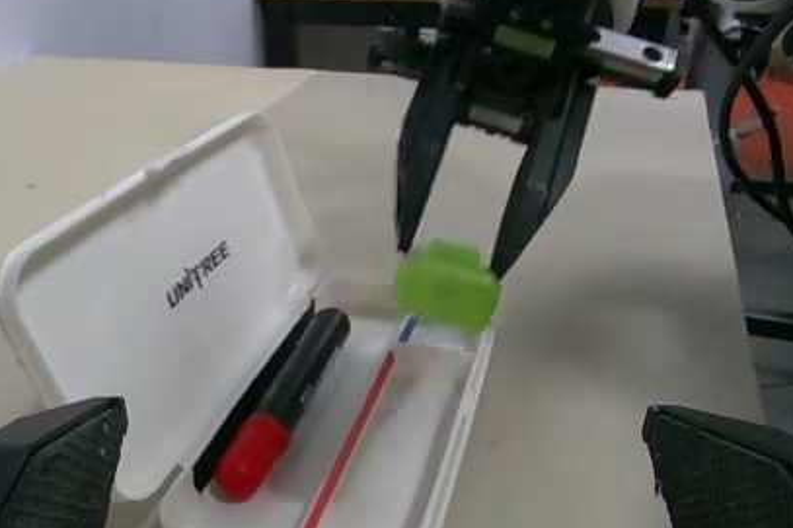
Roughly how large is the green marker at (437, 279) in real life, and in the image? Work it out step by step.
Actual size ≈ 3.1 cm
Edge pixels: (398, 271), (499, 294)
Size in the image = √((499 - 398)² + (294 - 271)²) = 104 px
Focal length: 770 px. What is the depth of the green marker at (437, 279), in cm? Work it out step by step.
Distance = focal length · actual size / size in the image = 770 · 3.1 / 104 = 23.0 cm
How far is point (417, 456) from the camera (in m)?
0.254
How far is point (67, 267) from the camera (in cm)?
19.6
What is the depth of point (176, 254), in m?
0.242
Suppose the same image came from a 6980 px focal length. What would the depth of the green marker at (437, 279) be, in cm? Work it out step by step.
Distance = focal length · actual size / size in the image = 6980 · 3.1 / 104 = 208.1 cm
